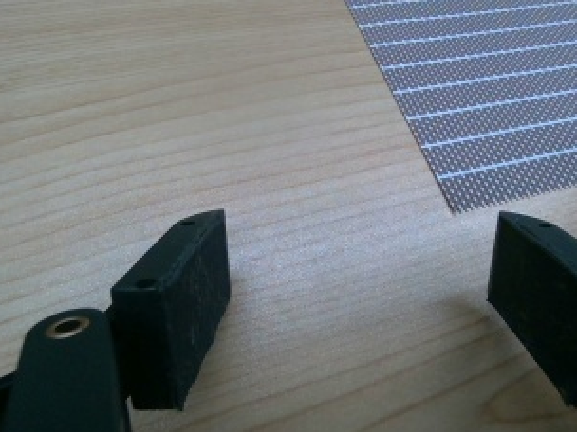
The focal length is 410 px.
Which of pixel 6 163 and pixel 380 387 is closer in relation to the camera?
pixel 380 387

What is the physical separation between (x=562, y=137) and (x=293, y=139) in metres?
0.094

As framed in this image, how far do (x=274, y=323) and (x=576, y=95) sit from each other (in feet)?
0.458

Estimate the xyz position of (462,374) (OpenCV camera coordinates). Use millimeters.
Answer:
(43, 39, 97)

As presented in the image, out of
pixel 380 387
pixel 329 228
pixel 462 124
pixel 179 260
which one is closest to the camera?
pixel 179 260

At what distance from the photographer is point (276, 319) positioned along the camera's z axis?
0.342 feet

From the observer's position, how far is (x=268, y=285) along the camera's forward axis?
10.9 centimetres

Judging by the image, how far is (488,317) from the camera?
0.342 ft

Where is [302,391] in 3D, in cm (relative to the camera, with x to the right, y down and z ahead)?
(0.3, 4.1, 9.6)

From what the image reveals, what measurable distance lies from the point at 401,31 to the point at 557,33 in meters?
0.068

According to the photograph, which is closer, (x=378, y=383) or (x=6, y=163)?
(x=378, y=383)

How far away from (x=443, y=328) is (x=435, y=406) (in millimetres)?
19

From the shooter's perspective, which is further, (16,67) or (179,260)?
(16,67)

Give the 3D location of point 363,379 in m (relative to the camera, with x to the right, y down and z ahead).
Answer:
(0.018, 0.039, 0.097)

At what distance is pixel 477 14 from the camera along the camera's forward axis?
0.169m

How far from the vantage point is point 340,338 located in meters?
0.102

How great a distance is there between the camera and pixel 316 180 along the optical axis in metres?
0.125

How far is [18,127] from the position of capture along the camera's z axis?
0.134 m

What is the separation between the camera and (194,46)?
0.155m

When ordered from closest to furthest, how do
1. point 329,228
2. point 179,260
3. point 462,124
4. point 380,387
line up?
point 179,260 → point 380,387 → point 329,228 → point 462,124

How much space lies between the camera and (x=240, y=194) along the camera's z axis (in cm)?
12.3

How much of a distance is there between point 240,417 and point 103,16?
6.04 inches

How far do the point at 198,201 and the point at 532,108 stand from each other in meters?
0.121
